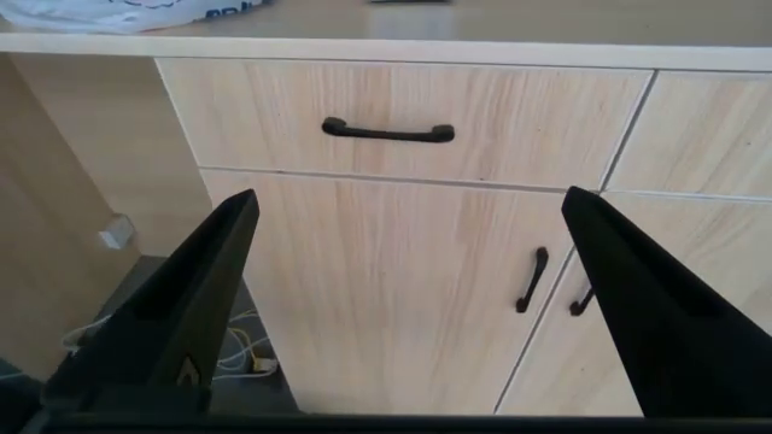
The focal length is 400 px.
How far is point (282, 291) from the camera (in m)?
0.62
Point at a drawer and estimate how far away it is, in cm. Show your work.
Pixel: (537, 119)
Opposite edges: (178, 115), (624, 129)
Size in the image = √((624 − 178)² + (129 − 115)²) = 446 px
Real size ≈ 44.7 cm
Depth = focal length × real size ÷ size in the image = 400 × 44.7 ÷ 446 = 40.1 cm
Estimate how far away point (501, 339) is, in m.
0.68
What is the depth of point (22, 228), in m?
1.02
